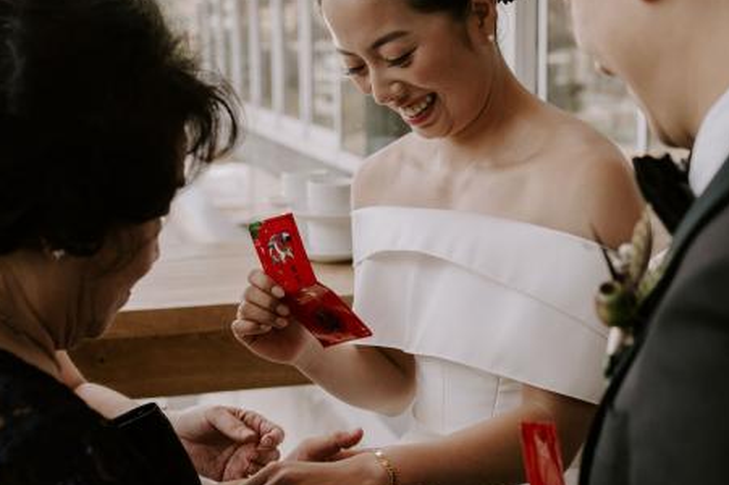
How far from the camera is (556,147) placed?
5.60 feet

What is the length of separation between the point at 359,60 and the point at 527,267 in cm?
44

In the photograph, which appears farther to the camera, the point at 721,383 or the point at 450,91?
the point at 450,91

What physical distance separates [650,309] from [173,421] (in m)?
1.08

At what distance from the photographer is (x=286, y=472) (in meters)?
1.47

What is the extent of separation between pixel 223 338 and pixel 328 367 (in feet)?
1.92

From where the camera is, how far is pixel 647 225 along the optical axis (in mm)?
1002

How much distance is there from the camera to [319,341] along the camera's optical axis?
6.18 ft

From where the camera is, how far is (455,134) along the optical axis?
5.99ft

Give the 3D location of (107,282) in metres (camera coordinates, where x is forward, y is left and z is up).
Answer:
(1.06, 0.25, -0.04)

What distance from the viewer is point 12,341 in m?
0.96

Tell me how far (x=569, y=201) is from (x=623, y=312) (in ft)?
2.67

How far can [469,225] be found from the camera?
175 cm

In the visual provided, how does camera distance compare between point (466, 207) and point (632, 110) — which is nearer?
point (466, 207)

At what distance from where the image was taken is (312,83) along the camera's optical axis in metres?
5.21

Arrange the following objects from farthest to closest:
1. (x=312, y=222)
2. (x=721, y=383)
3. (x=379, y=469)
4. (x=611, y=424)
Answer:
(x=312, y=222) > (x=379, y=469) > (x=611, y=424) > (x=721, y=383)

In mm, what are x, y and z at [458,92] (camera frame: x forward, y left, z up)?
(1728, -155, 246)

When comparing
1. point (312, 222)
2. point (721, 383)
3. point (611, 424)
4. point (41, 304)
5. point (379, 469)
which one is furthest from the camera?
point (312, 222)

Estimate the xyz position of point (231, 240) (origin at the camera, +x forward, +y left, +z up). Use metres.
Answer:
(3.18, 0.40, 0.01)

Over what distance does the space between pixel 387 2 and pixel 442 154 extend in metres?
0.33

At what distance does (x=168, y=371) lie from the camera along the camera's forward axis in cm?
242

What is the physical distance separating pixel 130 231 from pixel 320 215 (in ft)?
5.73

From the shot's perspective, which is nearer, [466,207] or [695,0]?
[695,0]
